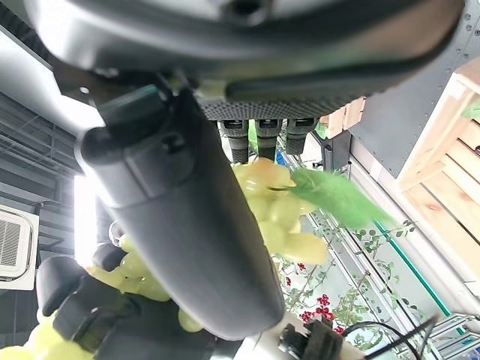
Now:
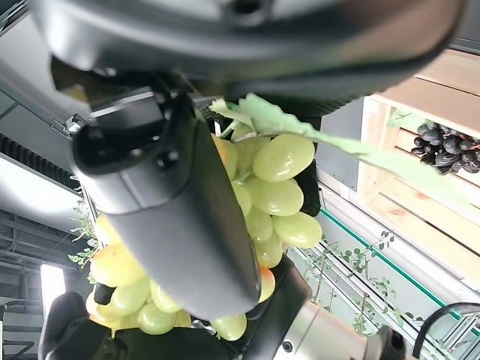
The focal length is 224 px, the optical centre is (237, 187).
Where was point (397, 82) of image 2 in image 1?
on the gripper
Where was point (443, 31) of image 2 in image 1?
on the gripper
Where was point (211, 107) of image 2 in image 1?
moved
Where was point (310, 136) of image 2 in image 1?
moved
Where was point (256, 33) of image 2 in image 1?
on the gripper
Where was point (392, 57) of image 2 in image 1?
on the gripper
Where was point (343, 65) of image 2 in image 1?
on the gripper
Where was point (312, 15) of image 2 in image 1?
on the gripper
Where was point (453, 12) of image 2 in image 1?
on the gripper
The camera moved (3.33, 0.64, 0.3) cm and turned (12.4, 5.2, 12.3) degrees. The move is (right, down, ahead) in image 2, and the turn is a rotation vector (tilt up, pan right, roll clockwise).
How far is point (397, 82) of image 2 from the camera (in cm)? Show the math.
Match in image 1: it moves with the camera, so can't triangulate
Depth ≈ 6.0 cm
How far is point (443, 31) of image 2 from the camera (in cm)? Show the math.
Match in image 1: it moves with the camera, so can't triangulate
Depth ≈ 4.7 cm
